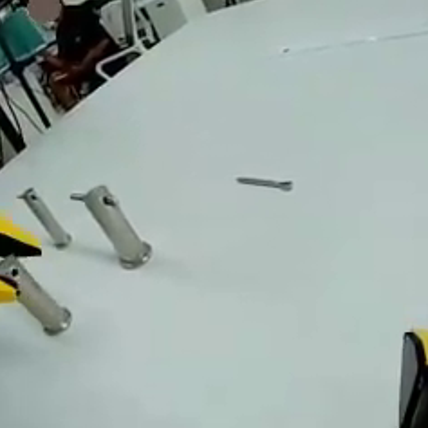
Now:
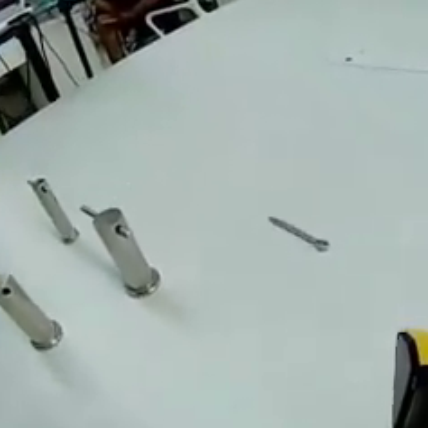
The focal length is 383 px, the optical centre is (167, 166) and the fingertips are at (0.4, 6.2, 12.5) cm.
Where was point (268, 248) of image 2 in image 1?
[241, 202]
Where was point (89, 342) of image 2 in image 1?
[95, 319]
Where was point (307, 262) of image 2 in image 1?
[278, 208]
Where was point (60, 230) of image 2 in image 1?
[54, 236]
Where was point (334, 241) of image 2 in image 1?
[297, 180]
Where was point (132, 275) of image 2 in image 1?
[125, 248]
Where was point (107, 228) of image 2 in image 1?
[96, 202]
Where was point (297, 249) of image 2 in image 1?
[267, 198]
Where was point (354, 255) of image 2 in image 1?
[317, 189]
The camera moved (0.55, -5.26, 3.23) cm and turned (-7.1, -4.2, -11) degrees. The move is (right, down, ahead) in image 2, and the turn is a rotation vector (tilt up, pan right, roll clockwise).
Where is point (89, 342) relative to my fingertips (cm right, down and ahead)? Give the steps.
In image 1: (95, 319)
Lens distortion: too large to triangulate
Estimated depth ≈ 22.9 cm
Right of the camera ≈ -5.1 cm
Down from the camera ≈ 11.5 cm
From the fingertips = (right, down, depth) - fingertips = (-5.1, 11.5, 22.9) - (0.4, 6.2, 12.5) = (-5.5, 5.3, 10.4) cm
Between the fingers? no
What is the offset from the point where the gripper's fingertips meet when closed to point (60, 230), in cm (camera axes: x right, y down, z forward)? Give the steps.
In image 1: (54, 236)
Lens distortion: small
With the camera's turn undone = (54, 236) rotated by (7.1, 4.2, 11) degrees = (78, 168)
Disparity in y = 168 - 230 = -62 px
Pixels from centre = 168 - 166 = 2 px
Depth = (focal length × move down - pixels from centre × move ahead) / disparity = (383 × (-5.26) - 2 × 3.23) / (-62) = (-2014.58 - 6.46) / (-62) = -2021.04 / (-62) = 32.6 cm
Right of the camera ≈ -9.5 cm
Down from the camera ≈ 5.6 cm
From the fingertips = (right, down, depth) - fingertips = (-9.5, 5.6, 32.6) - (0.4, 6.2, 12.5) = (-9.9, -0.6, 20.1) cm
Between the fingers? no
